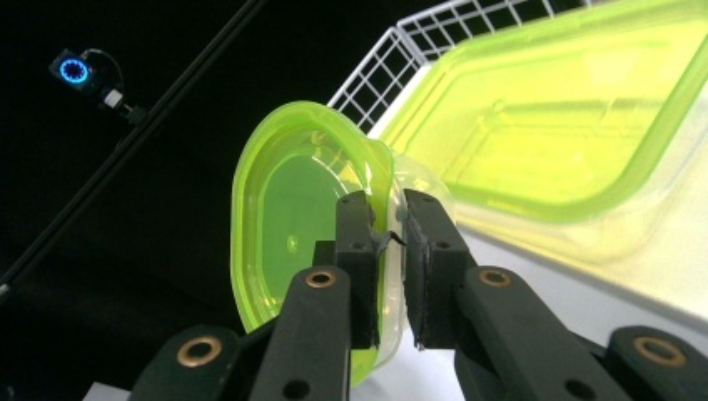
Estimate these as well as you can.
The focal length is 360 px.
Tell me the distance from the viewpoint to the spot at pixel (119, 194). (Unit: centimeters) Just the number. 102.9
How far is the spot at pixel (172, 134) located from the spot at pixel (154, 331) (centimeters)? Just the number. 64.4
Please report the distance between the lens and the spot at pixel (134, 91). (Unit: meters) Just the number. 0.996
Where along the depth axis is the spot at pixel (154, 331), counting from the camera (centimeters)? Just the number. 117.8
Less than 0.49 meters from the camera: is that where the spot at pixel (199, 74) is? no
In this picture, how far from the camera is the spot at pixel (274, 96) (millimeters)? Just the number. 1188
